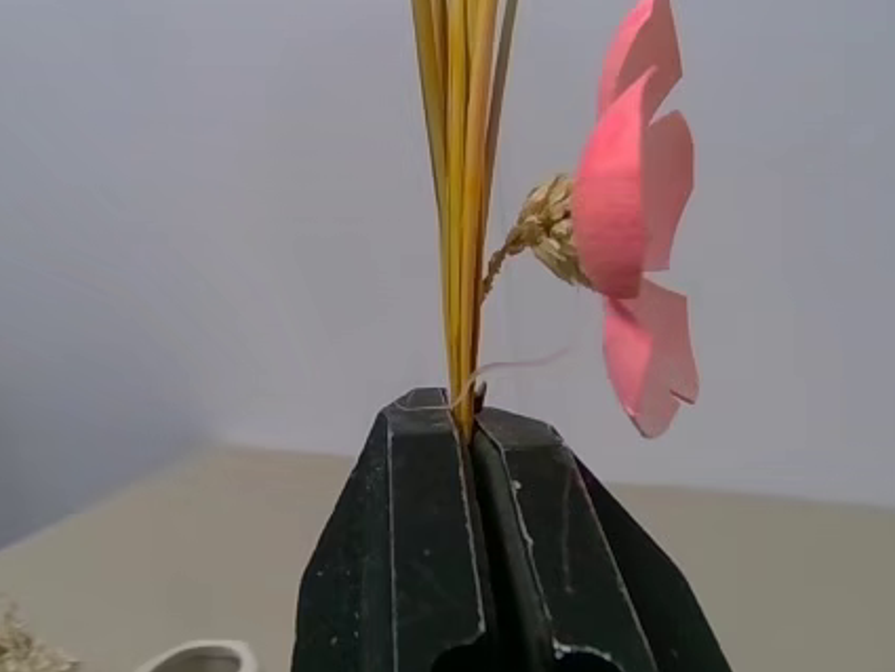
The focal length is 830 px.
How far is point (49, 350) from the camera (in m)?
0.977
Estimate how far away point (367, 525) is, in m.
0.070
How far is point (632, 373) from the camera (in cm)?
7.9
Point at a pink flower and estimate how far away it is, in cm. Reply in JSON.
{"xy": [637, 171], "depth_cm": 7.4}
